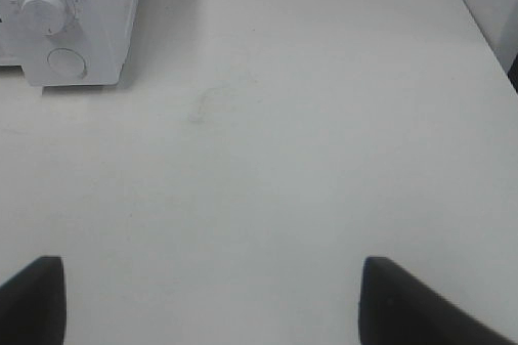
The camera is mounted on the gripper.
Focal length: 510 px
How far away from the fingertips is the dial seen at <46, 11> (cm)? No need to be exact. 38
